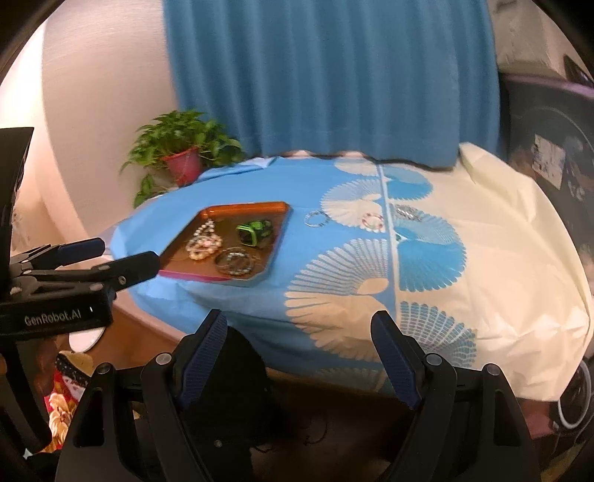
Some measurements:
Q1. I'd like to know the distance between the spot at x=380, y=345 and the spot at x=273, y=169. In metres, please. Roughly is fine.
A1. 0.76m

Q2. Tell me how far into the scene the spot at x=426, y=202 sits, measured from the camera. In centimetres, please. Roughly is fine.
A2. 50cm

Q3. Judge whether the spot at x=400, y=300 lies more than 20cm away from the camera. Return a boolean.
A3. true

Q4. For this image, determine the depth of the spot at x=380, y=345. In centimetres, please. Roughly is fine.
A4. 10cm

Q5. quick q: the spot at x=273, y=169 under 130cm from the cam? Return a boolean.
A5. true

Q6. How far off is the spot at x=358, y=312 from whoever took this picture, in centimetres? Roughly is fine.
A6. 29cm

